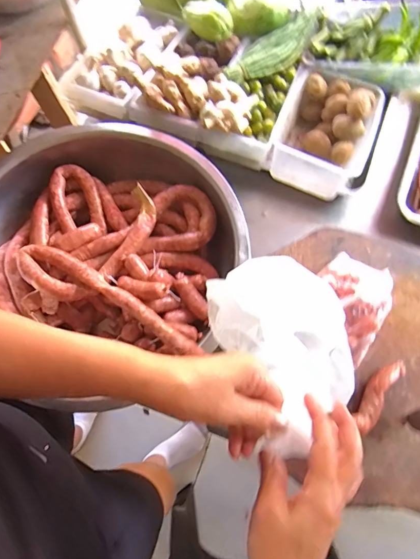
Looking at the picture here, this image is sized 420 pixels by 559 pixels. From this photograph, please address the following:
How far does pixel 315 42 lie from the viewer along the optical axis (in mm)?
705

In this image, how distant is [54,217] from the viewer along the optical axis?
652 mm

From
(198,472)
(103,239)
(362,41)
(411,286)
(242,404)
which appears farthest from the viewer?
(198,472)

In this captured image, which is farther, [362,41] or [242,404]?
[362,41]

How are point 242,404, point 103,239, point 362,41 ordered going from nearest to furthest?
point 242,404, point 103,239, point 362,41

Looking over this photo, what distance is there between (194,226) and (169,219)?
0.045 metres

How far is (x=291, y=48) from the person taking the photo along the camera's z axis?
2.297 ft

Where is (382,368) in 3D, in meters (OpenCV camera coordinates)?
(0.245, 0.127, 0.536)

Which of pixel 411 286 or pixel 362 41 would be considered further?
pixel 362 41

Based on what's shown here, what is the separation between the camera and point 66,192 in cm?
65.2

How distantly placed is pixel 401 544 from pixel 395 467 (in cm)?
87.7

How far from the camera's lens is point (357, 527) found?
1.180 meters

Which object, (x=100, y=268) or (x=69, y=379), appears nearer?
(x=69, y=379)

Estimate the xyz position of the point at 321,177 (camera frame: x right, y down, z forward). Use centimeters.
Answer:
(19.6, -17.9, 66.0)

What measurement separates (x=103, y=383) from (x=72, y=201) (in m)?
0.441

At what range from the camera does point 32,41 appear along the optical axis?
0.637 meters

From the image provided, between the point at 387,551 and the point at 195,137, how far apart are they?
4.256 ft

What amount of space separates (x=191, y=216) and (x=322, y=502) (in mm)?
469

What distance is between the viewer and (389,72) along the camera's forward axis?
691 millimetres

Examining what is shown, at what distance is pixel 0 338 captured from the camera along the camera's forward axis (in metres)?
0.302

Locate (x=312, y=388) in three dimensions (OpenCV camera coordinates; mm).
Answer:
(123, 131, 448)

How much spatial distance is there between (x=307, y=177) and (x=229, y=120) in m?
0.171

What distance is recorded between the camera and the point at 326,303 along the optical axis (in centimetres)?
51.5
